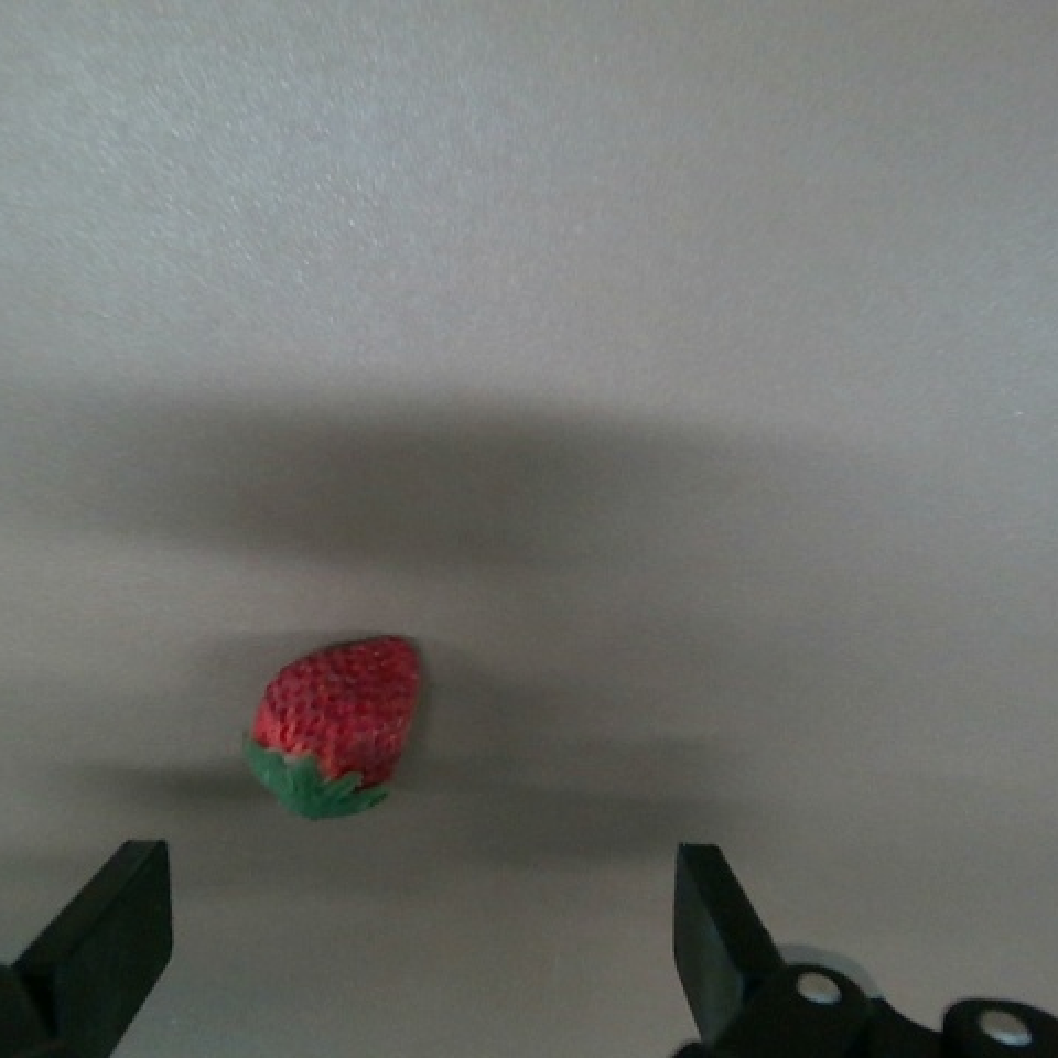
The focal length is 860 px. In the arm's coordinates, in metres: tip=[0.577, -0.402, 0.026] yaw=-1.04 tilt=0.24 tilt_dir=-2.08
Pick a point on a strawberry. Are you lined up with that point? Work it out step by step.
Strawberry: pixel (327, 737)
Going straight down, the gripper lands at: (416, 775)
Offset right in the image ≈ -0.018 m
Offset up in the image ≈ 0.023 m
Image right, in the arm's axes = (cos(yaw), sin(yaw)) = (cos(-1.04), sin(-1.04)) = (0.506, -0.862)
Image up, in the arm's axes = (-sin(yaw), cos(yaw)) = (0.862, 0.506)
Move = offset right × image right + offset up × image up = -0.018 × (0.506, -0.862) + 0.023 × (0.862, 0.506) = (0.011, 0.027) m
New position = tip + move = (0.577, -0.402) + (0.011, 0.027) = (0.588, -0.375) m
Length of the move = √(0.011² + 0.027²) = 0.029 m
Lined up (within 0.02 m)? 0.029 ≥ 0.02, so no
